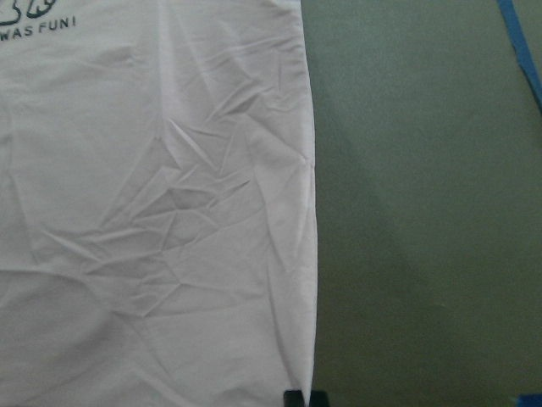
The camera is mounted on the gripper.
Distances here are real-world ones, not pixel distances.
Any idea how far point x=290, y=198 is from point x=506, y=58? 7.0in
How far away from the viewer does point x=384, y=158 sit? 10.2in
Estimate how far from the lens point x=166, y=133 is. 11.1in
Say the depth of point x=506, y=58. 10.6in
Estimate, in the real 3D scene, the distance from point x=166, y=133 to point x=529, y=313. 10.1in
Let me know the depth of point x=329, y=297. 9.3in
